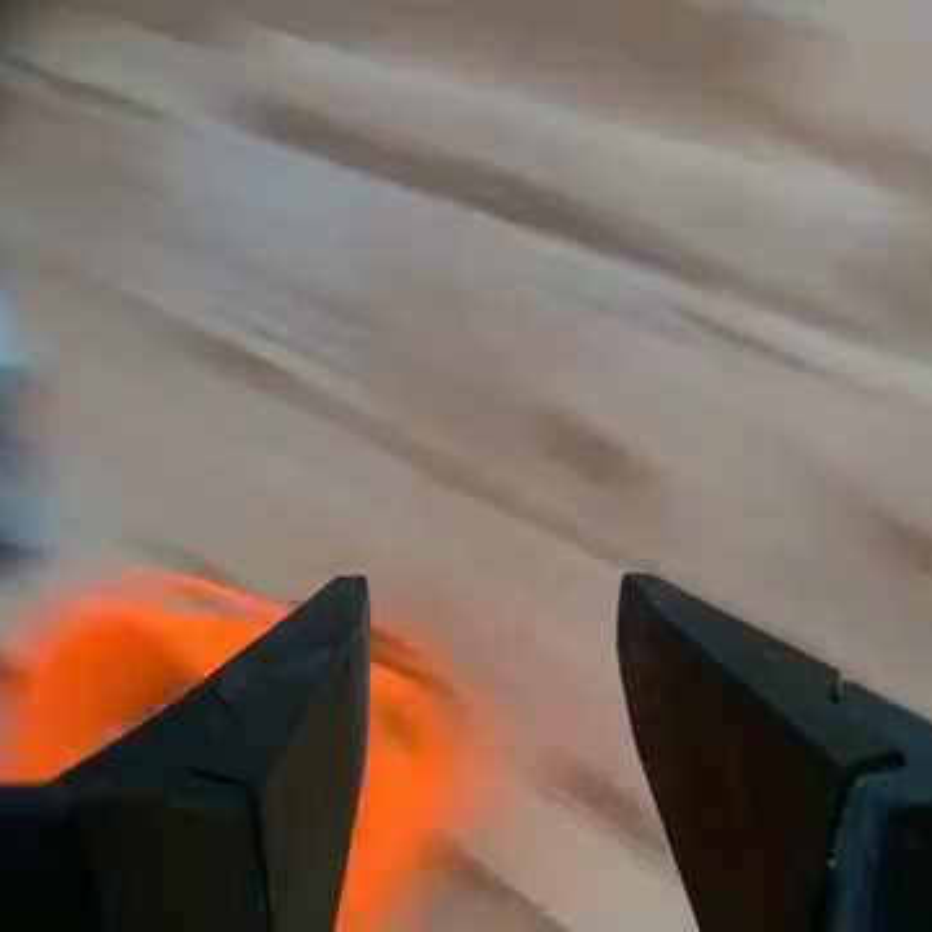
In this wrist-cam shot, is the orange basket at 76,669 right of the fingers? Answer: no
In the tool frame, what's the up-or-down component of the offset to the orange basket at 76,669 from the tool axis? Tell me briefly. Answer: Nudge it 114 mm down.
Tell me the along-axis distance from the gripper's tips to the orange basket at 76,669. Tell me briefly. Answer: The orange basket at 76,669 is 154 mm ahead.
